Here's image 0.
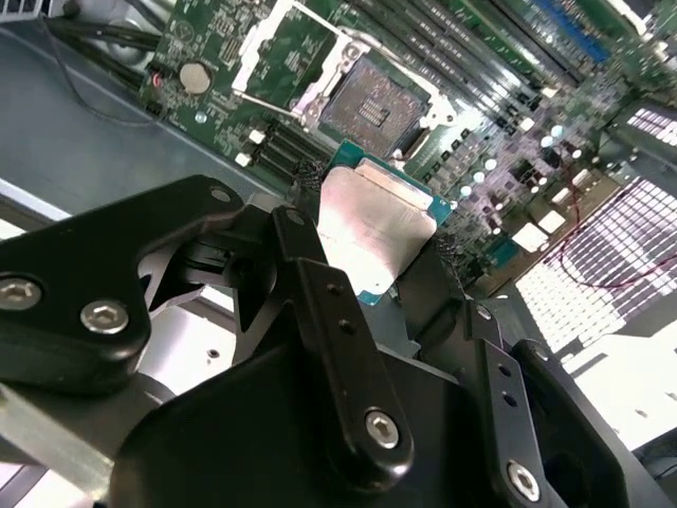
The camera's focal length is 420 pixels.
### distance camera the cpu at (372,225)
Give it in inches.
5.7 in

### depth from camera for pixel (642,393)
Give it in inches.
18.8 in

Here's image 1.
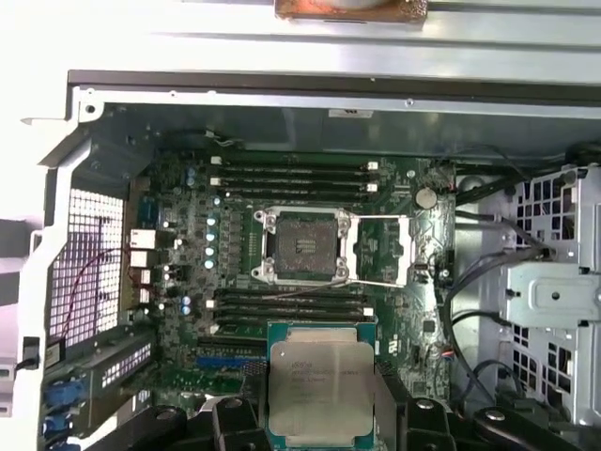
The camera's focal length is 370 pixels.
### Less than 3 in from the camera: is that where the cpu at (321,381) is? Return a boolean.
false

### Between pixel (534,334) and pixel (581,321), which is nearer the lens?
pixel (581,321)

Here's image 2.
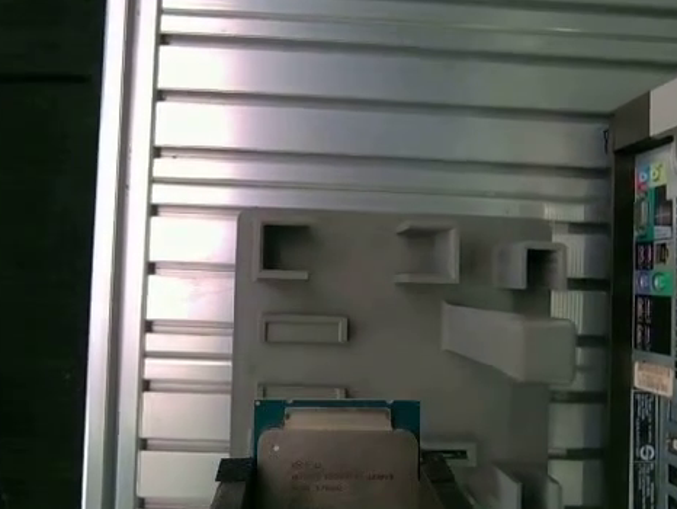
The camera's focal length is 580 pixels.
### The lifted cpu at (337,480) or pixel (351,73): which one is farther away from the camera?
pixel (351,73)

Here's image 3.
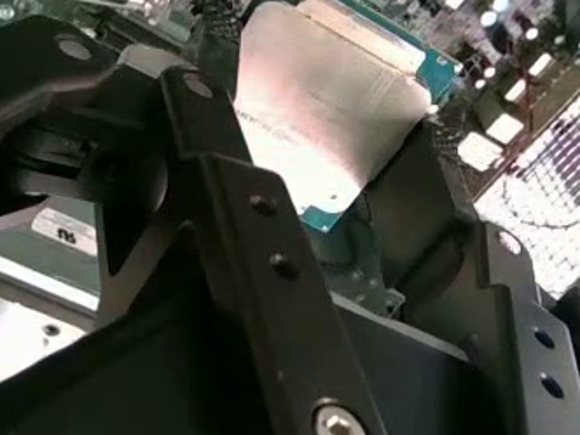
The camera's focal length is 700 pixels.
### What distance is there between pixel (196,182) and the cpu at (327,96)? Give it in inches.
2.4 in

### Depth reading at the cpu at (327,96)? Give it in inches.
5.7 in

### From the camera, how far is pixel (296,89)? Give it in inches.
5.6 in

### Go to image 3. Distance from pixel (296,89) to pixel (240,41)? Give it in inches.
0.7 in

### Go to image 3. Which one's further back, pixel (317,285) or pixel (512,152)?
pixel (512,152)

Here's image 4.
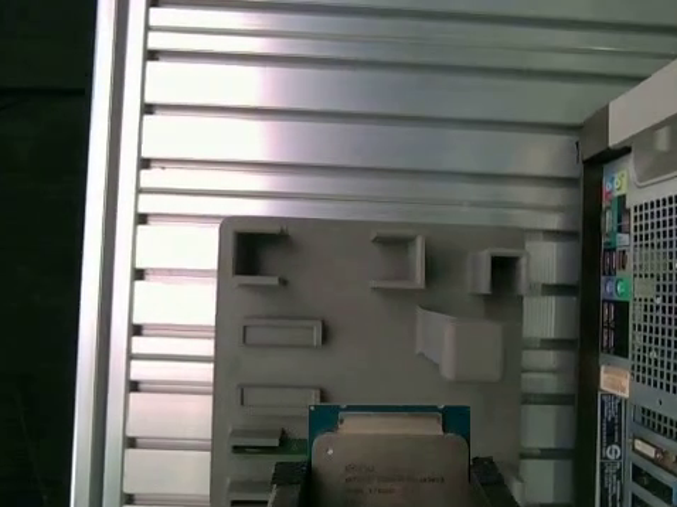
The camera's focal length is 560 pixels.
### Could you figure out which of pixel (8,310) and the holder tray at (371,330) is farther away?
pixel (8,310)

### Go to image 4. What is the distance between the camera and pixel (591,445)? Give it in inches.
15.2 in

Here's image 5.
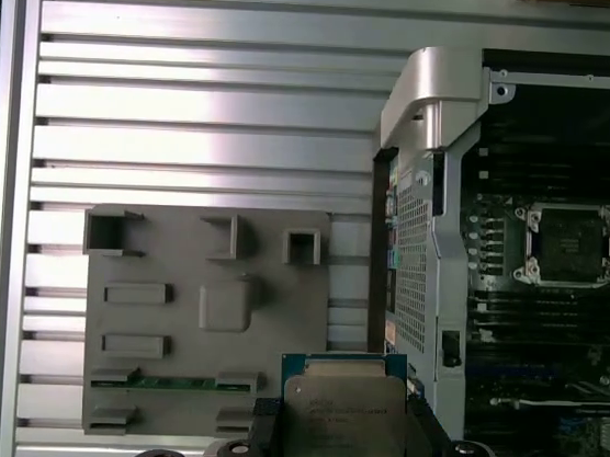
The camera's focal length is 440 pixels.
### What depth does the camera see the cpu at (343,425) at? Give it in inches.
5.8 in

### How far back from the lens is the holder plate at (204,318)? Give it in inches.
10.1 in

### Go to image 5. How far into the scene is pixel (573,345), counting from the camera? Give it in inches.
14.9 in

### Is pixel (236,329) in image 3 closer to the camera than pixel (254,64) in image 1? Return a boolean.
true

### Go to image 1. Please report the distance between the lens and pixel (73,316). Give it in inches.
10.4 in

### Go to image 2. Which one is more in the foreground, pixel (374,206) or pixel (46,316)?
pixel (374,206)

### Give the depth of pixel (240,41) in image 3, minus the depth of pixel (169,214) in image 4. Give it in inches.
-11.0 in

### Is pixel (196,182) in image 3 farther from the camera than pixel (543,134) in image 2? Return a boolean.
false

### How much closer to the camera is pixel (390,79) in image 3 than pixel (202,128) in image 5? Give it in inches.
10.8 in

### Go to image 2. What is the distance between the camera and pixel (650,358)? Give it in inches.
15.1 in

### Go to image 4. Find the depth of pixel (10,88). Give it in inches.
48.7 in

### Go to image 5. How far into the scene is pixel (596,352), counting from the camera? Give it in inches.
14.9 in

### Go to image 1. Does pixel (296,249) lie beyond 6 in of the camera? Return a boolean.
true

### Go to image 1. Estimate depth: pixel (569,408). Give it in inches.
11.0 in

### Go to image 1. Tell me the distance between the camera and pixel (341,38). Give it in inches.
15.4 in

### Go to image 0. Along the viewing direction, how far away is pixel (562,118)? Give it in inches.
11.6 in

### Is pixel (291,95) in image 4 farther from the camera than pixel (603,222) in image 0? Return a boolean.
true

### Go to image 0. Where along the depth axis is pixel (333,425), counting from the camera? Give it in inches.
2.5 in

